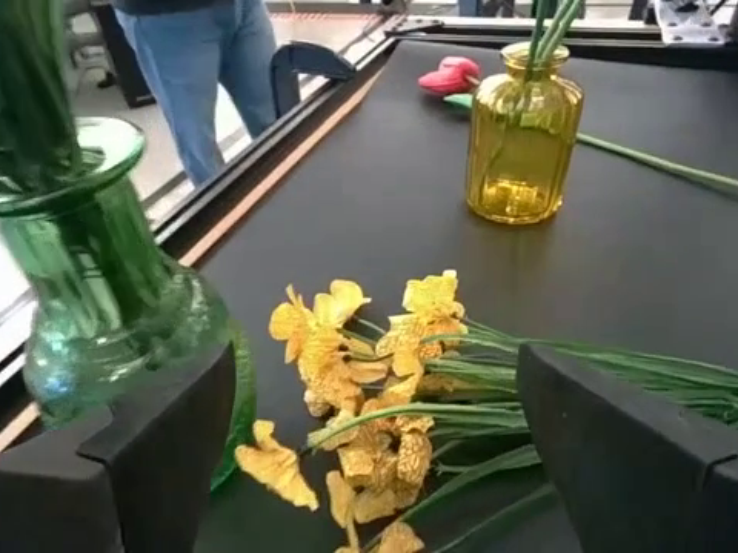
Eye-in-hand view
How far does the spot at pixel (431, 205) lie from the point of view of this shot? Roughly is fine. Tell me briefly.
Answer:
35 cm, roughly.
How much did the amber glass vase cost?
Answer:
Can't tell from the photo
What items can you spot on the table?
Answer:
Two glass vases, yellow flowers, a pinkish-red flower
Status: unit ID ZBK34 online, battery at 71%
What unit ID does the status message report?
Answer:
ZBK34
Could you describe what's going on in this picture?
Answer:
Two dark gripper fingers reach over a black tabletop where a bunch of yellow flowers with green stems is lying. A green glass vase stands on the left, and an amber glass vase with stems in it is farther back near a pinkish-red flower. Someone in blue jeans is standing beyond the table.
